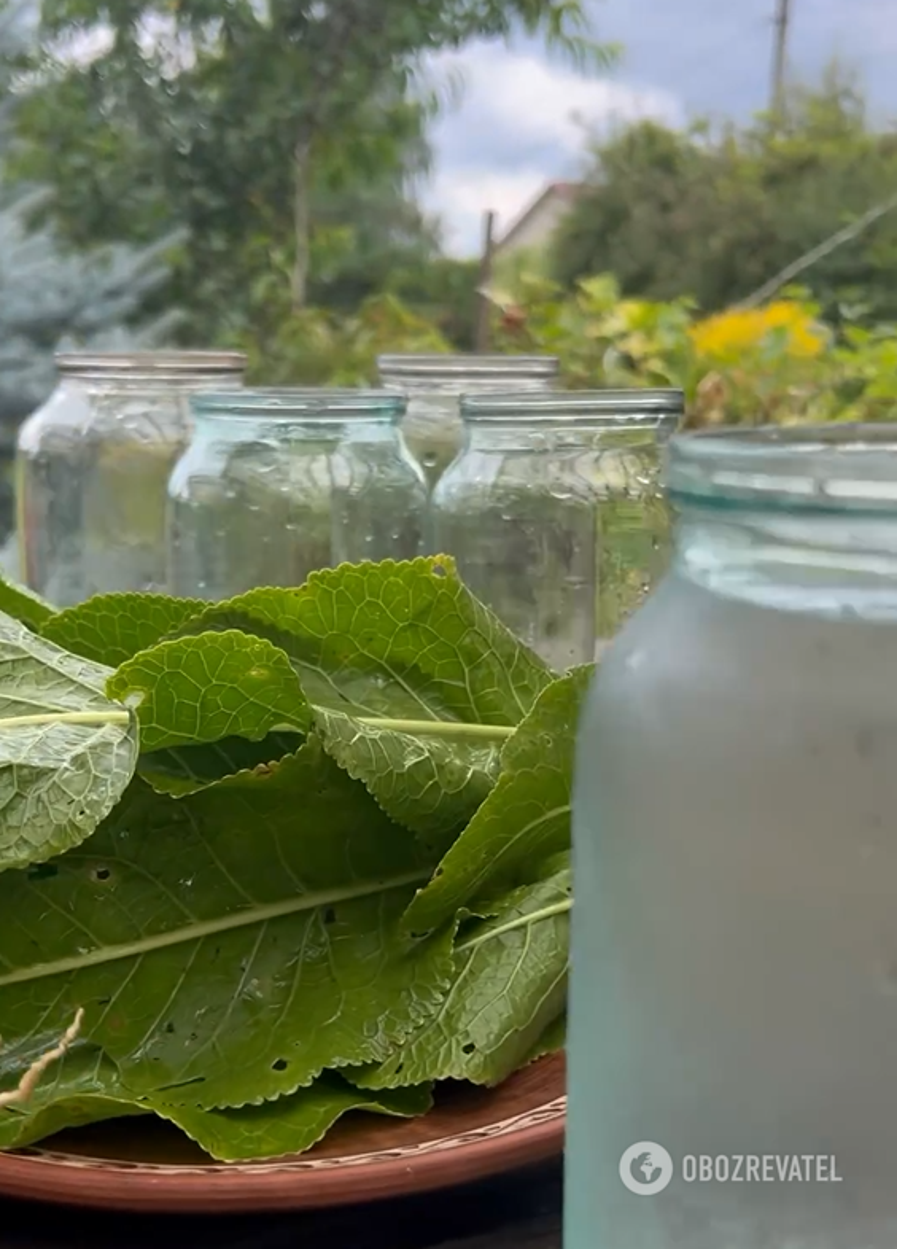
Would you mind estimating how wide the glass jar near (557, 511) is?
4in
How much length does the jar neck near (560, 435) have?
3in
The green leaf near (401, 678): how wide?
4in
